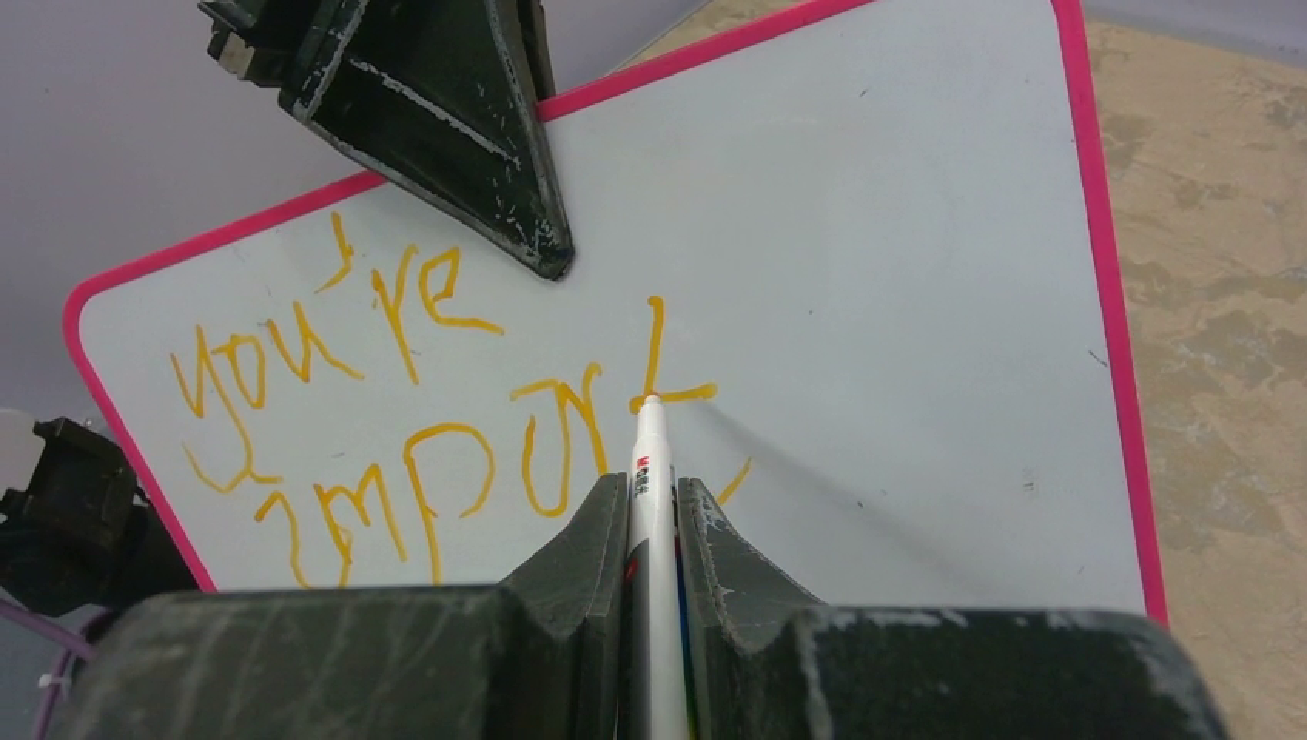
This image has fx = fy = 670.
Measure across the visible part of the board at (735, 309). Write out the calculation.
True size ~ 34.4 cm
Edge pixels: (67, 309), (1122, 309)
Size in pixels = 1122 - 67 = 1055 px
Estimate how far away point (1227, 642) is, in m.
0.262
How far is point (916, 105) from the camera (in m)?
0.177
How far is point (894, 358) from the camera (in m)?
0.197
